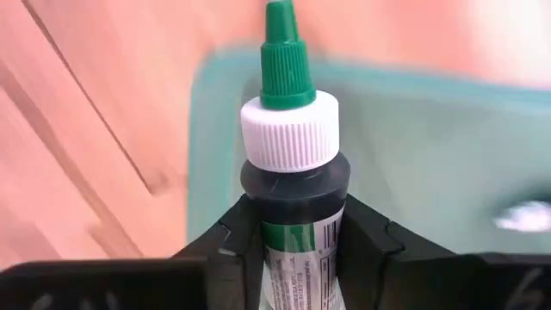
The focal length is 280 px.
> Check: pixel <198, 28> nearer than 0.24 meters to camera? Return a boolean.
True
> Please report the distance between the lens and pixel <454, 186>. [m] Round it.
0.18 meters.
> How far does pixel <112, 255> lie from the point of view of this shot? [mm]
202 millimeters.
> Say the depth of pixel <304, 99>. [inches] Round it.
3 inches.
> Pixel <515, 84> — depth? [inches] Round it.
6 inches.
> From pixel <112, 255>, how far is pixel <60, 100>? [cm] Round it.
11 centimeters.
